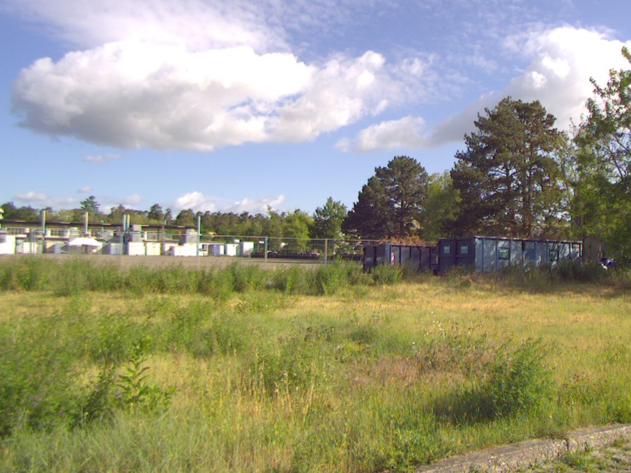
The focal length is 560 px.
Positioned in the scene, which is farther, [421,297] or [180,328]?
[421,297]

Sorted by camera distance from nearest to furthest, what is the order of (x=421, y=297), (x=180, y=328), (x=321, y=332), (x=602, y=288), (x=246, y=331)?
(x=180, y=328) → (x=246, y=331) → (x=321, y=332) → (x=421, y=297) → (x=602, y=288)

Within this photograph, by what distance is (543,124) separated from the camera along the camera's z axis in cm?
6346

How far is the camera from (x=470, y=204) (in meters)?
58.6

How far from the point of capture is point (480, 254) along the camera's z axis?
22038mm

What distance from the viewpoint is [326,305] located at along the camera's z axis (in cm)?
1303

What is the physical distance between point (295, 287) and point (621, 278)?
11118 mm

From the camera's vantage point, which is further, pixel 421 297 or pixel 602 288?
pixel 602 288

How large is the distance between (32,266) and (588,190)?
778 inches

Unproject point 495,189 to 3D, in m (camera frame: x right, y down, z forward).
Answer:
(19.52, -4.98, 58.93)

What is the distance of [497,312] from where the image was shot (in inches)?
465

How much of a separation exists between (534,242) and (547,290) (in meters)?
7.19

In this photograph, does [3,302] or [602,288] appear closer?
[3,302]

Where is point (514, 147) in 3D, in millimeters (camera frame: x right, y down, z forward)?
(26221, -11288, 71413)

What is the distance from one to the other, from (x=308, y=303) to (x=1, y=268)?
883cm

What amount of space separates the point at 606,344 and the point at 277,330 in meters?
5.24

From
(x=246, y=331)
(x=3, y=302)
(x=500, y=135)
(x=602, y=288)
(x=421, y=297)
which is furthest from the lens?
(x=500, y=135)

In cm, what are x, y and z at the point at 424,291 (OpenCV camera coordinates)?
(326, 156, 1643)

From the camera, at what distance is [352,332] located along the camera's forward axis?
31.3 ft

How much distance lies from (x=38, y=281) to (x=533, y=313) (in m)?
13.0

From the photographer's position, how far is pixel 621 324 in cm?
958

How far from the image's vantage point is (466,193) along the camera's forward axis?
6012 cm

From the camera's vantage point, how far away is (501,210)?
6340 centimetres
